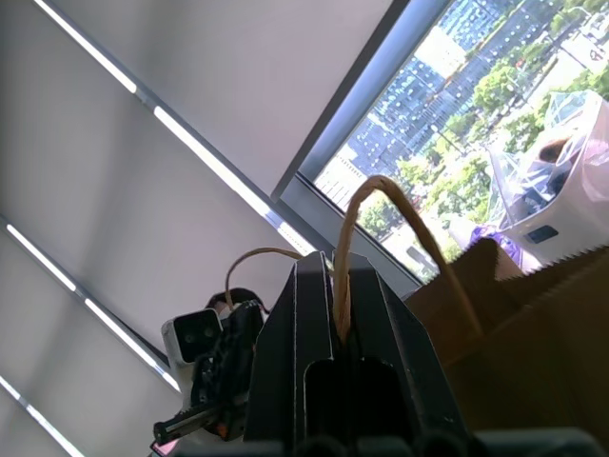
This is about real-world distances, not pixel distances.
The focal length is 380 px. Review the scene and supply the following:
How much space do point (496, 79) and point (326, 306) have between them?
1.055m

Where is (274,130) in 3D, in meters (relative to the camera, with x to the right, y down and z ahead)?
(-0.076, -0.298, 1.141)

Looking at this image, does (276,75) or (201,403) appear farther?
(276,75)

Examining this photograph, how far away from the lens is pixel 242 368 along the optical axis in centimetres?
25.5

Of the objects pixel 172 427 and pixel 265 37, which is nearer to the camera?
pixel 172 427

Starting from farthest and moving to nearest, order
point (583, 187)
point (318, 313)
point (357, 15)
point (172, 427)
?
point (357, 15), point (583, 187), point (172, 427), point (318, 313)

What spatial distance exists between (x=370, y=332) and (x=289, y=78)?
1079 millimetres

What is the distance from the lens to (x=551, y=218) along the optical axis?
486mm

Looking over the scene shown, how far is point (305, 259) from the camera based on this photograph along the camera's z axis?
90 millimetres

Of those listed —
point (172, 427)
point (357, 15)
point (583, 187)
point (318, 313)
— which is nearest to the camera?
point (318, 313)

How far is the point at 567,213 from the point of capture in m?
0.476

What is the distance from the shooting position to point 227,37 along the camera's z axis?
108.2 cm

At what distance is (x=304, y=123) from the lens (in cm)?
108.6

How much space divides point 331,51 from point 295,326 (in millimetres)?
1024

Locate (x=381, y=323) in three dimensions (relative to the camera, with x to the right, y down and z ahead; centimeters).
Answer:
(1.5, 1.7, 6.8)

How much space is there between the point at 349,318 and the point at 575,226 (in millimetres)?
534

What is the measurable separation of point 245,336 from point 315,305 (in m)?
0.185

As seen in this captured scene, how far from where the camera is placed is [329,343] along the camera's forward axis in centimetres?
6.5

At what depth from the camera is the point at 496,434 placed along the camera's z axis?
55 mm

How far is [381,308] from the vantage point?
0.235 ft

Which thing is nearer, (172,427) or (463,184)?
(172,427)

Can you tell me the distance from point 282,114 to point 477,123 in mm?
538

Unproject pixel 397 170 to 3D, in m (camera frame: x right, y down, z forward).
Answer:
(0.295, -0.176, 1.136)
